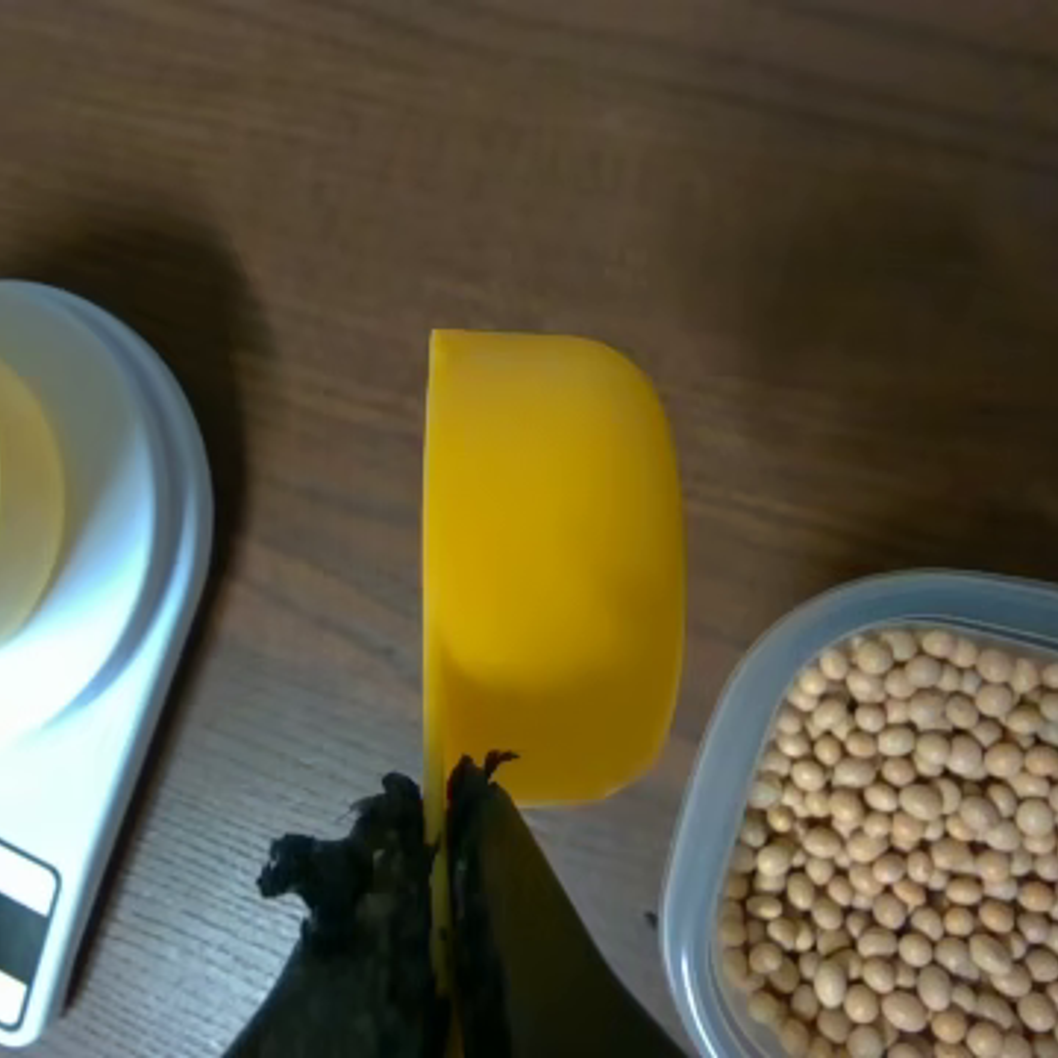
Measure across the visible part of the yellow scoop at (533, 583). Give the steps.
Actual size ≈ 3.1 cm
Edges: (424, 583), (680, 583)
Apparent size = 680 - 424 = 256 px
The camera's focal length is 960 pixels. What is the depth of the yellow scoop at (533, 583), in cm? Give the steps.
Distance = focal length * actual size / apparent size = 960 * 3.1 / 256 = 11.6 cm
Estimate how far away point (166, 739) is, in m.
0.298
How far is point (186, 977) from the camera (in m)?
0.290
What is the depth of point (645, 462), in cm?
11.2
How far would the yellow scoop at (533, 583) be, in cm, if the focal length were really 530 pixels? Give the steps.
Distance = focal length * actual size / apparent size = 530 * 3.1 / 256 = 6.4 cm
